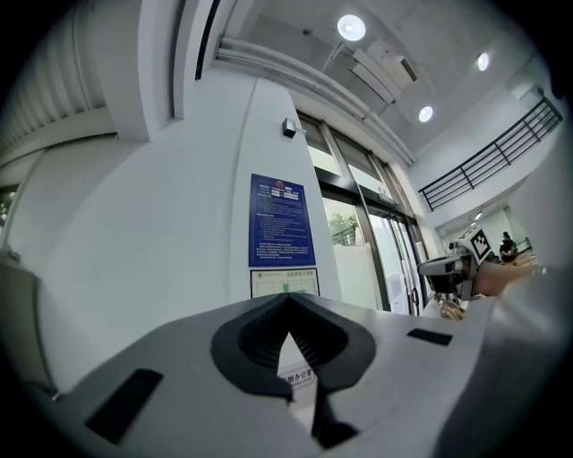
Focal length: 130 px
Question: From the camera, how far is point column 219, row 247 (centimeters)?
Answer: About 46.1 centimeters.

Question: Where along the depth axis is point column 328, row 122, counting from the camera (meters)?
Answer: About 2.505 meters.

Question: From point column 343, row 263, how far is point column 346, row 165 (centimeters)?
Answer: About 144.2 centimeters.

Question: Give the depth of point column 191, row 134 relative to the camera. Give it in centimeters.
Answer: About 58.7 centimeters.

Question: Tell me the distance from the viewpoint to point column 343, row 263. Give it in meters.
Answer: About 1.150 meters.

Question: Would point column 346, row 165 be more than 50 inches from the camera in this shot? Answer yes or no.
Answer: Yes.

